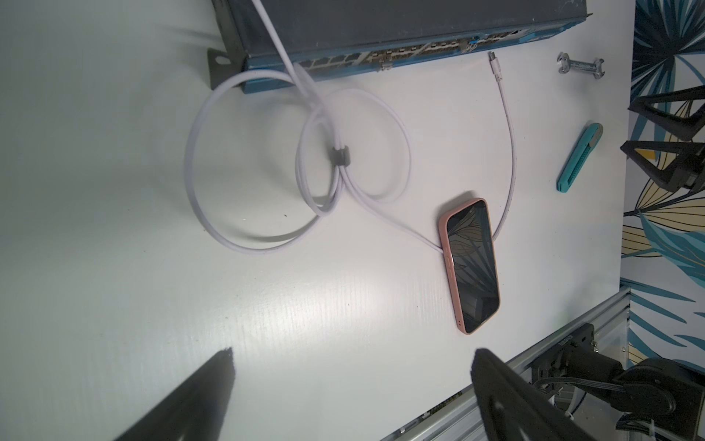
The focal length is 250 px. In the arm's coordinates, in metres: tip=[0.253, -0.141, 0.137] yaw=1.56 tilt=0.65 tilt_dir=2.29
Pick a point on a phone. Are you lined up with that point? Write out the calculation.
Phone: pixel (463, 224)
Going straight down, the gripper lands at: (279, 277)
Gap right in the image: about 0.209 m
Gap up in the image: about 0.034 m
Image right, in the arm's axes = (cos(yaw), sin(yaw)) = (cos(1.56), sin(1.56)) = (0.011, 1.000)
Image up, in the arm's axes = (-sin(yaw), cos(yaw)) = (-1.000, 0.011)
Move = gap right * image right + gap up * image up = 0.209 * (0.011, 1.000) + 0.034 * (-1.000, 0.011) = (-0.032, 0.209) m
New position = tip + move = (0.253, -0.141) + (-0.032, 0.209) = (0.221, 0.068) m
Length of the move = sqrt((-0.032)^2 + 0.209^2) = 0.211 m
Lined up (within 0.02 m)? 0.211 >= 0.02, so no
